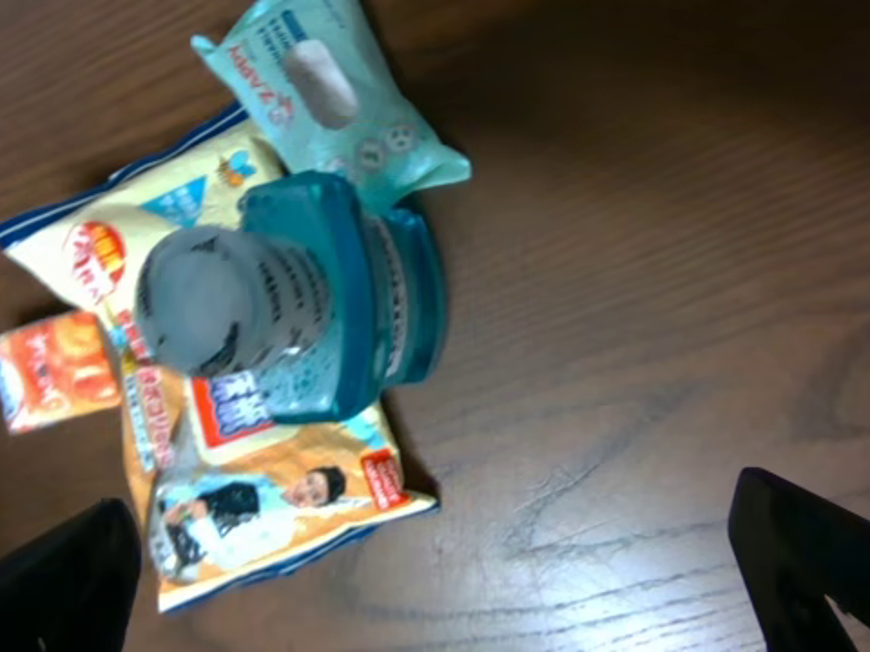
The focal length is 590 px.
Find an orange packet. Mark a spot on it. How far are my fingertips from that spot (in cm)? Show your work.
Where the fingertips would meet: pixel (415, 539), depth ≈ 9.5 cm
Orange packet: pixel (46, 361), depth ≈ 29.8 cm
Forward = object depth - fingertip depth = 29.8 - 9.5 = 20.3 cm
Right of the fingertips ≈ -18.9 cm
Down from the fingertips ≈ -1.5 cm
Total distance = √(forward² + right² + down²) = √(20.3² + (-18.9)² + (-1.5)²) = 27.8 cm
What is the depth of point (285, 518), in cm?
25.8
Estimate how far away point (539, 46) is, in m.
0.272
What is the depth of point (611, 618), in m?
0.270
